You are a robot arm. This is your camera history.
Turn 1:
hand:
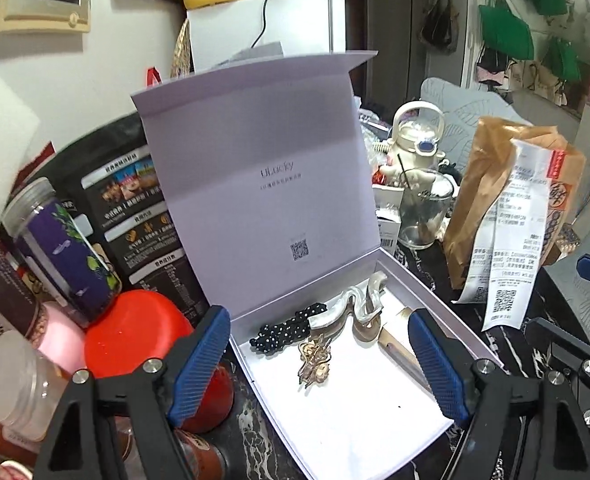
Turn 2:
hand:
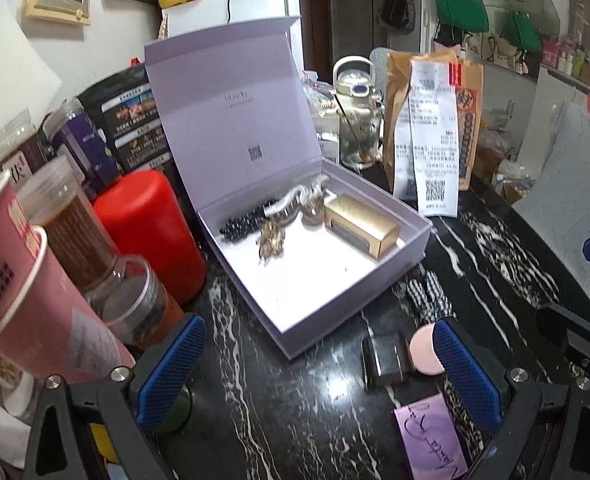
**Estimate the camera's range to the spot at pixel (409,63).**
31.2 cm

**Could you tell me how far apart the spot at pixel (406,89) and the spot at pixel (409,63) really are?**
4.2 cm

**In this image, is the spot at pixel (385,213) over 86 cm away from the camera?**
nope

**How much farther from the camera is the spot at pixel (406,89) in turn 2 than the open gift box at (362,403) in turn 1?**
7.7 cm

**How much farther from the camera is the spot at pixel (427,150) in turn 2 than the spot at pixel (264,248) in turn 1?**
8.8 cm

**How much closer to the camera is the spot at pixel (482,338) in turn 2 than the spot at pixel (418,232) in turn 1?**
16.8 cm

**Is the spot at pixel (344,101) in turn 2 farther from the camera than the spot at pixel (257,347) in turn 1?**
yep

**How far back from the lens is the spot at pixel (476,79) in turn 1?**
131.2 cm

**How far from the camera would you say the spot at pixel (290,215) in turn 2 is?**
40.9 cm

